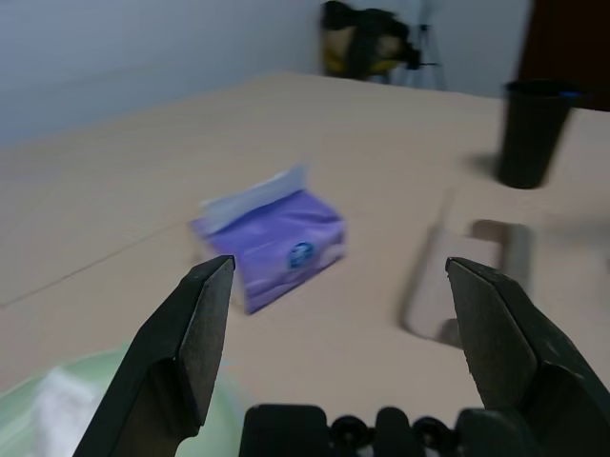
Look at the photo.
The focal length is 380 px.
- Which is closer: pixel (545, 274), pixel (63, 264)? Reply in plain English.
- Pixel (545, 274), it seems.
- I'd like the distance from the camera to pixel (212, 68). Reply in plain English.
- The depth is 1.518 m.
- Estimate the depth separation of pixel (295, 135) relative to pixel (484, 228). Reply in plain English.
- My estimate is 0.327 m.
